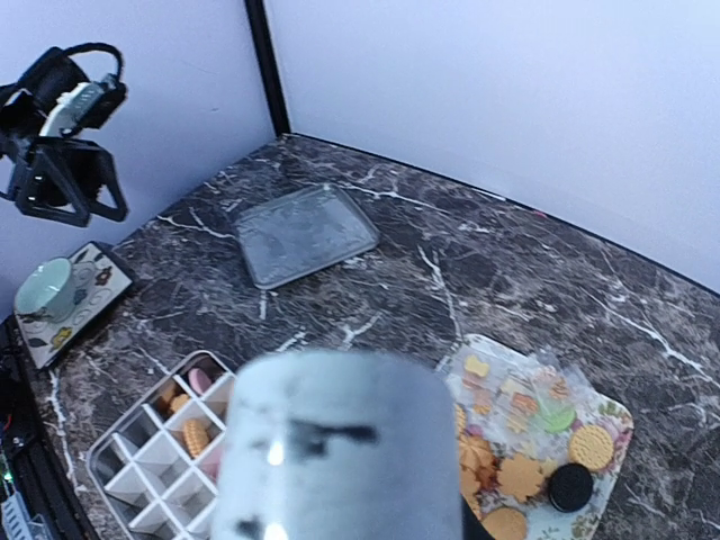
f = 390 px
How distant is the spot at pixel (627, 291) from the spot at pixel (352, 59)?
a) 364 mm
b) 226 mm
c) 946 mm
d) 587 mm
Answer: d
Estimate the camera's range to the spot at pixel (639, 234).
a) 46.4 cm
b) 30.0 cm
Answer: a
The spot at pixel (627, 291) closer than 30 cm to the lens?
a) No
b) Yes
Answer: a
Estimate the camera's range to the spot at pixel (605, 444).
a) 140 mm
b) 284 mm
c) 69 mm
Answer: b
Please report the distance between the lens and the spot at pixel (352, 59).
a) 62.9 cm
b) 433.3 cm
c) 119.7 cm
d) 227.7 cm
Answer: a
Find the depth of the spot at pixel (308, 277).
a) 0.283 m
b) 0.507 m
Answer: b
